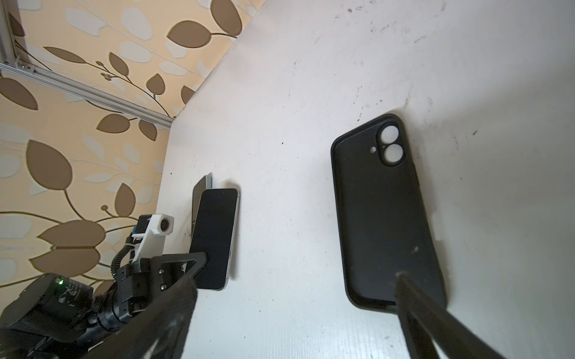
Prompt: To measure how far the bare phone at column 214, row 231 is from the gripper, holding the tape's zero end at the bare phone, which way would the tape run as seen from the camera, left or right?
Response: right

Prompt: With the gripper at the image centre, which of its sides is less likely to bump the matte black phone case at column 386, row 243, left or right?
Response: left

